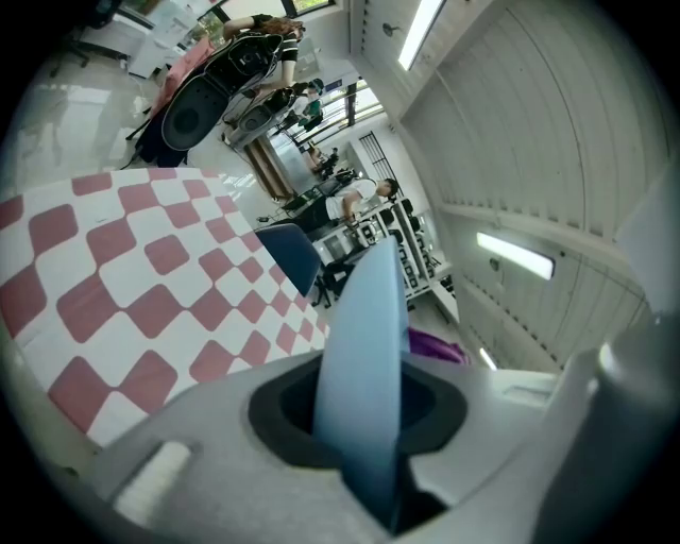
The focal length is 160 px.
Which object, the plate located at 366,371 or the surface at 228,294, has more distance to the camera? surface at 228,294
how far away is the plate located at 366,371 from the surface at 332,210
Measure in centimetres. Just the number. 166.3
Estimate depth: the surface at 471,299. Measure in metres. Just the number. 3.235
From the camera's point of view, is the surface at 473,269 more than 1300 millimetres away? yes
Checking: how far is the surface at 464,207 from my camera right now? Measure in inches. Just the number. 90.2
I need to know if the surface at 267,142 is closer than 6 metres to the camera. yes
